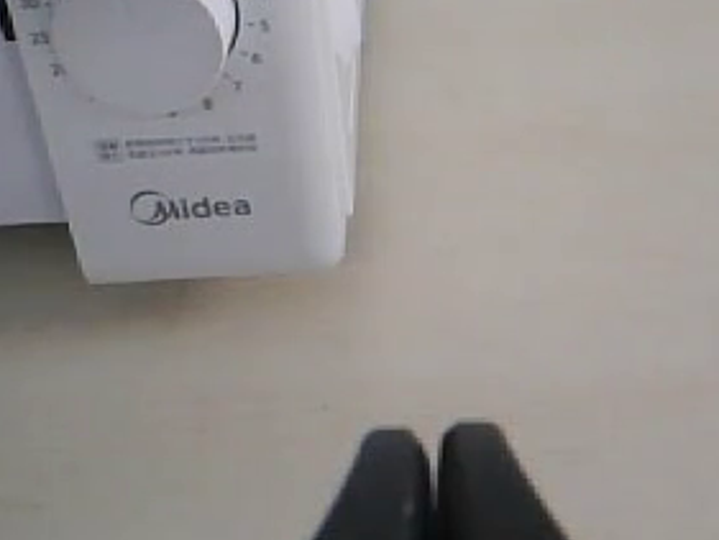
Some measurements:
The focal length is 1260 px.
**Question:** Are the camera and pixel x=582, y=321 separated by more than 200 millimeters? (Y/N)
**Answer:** Y

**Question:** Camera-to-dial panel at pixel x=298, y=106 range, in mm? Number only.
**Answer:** 351

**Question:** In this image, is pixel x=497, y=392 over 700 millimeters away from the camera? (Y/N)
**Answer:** N

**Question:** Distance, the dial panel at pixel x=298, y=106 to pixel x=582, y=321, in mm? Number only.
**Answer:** 110

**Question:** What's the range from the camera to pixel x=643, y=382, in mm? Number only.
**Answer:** 361

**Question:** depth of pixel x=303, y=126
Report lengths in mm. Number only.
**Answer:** 356

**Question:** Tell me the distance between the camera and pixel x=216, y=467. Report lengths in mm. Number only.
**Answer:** 354

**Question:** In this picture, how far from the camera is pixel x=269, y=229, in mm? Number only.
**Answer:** 376

